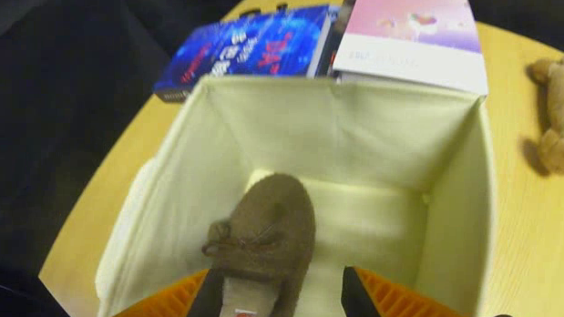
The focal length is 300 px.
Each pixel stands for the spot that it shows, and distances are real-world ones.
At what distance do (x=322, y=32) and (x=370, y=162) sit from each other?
21.7 cm

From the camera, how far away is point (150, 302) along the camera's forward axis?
0.342ft

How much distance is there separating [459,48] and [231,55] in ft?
0.976

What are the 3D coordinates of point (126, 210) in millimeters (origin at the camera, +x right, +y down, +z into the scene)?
(-214, 83, 367)

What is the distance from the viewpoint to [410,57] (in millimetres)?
264

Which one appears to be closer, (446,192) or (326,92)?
(326,92)

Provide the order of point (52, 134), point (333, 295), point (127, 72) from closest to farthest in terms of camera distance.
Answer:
1. point (333, 295)
2. point (52, 134)
3. point (127, 72)

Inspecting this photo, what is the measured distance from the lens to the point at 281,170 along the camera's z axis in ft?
1.016

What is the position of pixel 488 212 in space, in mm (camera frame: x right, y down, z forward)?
(105, 32, 123)

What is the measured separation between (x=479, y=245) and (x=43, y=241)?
0.988 meters

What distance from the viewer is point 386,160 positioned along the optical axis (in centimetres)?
23.6

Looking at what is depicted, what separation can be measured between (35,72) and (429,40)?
842 millimetres

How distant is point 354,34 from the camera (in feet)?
0.994

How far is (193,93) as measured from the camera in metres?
0.205

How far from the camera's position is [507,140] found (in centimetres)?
28.9

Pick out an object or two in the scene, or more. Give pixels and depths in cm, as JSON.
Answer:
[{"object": "blue book", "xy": [247, 49], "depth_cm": 38.9}, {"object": "pink book", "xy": [410, 36], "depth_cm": 28.2}, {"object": "open storage box", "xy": [329, 126], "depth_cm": 21.7}]

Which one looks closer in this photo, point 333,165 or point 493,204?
point 493,204

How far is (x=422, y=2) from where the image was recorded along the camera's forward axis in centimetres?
31.8
